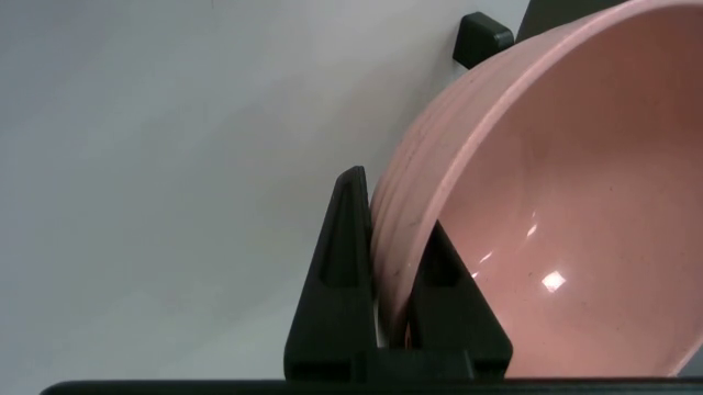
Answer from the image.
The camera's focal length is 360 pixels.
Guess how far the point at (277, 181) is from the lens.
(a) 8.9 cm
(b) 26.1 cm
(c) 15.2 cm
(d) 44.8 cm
(c) 15.2 cm
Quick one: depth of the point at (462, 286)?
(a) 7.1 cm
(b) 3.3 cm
(a) 7.1 cm
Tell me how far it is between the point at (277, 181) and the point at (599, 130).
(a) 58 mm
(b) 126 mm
(b) 126 mm
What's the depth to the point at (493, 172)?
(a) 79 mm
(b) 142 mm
(b) 142 mm
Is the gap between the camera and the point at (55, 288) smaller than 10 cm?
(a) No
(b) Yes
(a) No
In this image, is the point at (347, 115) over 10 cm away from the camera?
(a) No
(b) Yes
(b) Yes
